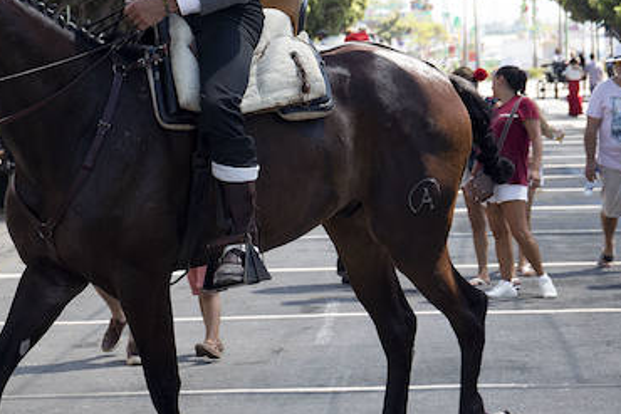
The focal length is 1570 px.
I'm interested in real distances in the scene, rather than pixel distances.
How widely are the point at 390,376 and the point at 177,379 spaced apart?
1162mm

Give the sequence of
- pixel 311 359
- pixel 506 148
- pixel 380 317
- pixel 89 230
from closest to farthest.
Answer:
pixel 89 230, pixel 380 317, pixel 311 359, pixel 506 148

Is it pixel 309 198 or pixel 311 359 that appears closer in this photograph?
pixel 309 198

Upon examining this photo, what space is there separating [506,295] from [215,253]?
263 inches

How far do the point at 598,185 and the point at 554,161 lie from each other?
7.05 metres

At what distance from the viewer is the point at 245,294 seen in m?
13.5

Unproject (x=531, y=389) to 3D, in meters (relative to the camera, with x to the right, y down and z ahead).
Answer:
(1.20, 1.00, 8.76)

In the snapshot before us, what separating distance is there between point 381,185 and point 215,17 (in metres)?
1.19

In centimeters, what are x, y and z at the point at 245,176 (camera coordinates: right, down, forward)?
(-25, -12, 600)

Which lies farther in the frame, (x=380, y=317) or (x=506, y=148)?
(x=506, y=148)

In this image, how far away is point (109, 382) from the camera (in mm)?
9311

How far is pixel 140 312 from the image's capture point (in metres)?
6.04

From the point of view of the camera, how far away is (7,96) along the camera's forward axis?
6.03m

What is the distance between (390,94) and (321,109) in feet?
1.73

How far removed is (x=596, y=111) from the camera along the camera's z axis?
47.3 feet

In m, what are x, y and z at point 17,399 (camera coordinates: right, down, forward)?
(-1.65, 1.09, 8.85)

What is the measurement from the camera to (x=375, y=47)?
7.13 meters

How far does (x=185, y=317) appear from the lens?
12.2 meters

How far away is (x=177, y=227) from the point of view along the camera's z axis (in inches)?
241

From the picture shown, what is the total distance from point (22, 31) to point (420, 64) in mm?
1963

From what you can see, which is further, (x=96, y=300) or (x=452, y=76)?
(x=96, y=300)

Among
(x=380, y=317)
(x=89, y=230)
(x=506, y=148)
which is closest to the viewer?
(x=89, y=230)

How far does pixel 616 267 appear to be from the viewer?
14.6m
